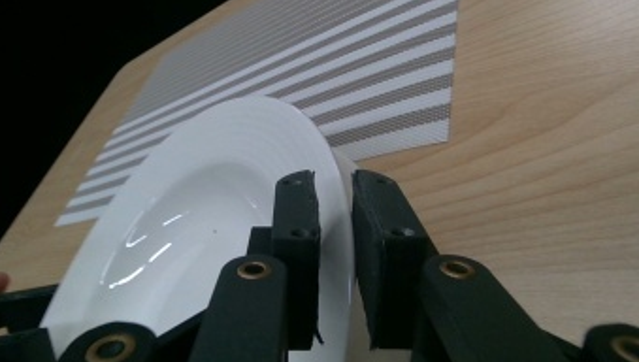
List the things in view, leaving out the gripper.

plate, striped placemat, wooden table, bit of a fingertip

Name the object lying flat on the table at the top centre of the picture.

The object at the top centre is a placemat.

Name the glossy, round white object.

a plate

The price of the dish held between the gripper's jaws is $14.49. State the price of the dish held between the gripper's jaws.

The dish held between the gripper's jaws costs $14.49.

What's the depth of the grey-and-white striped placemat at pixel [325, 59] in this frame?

Roughly 0.318 metres.

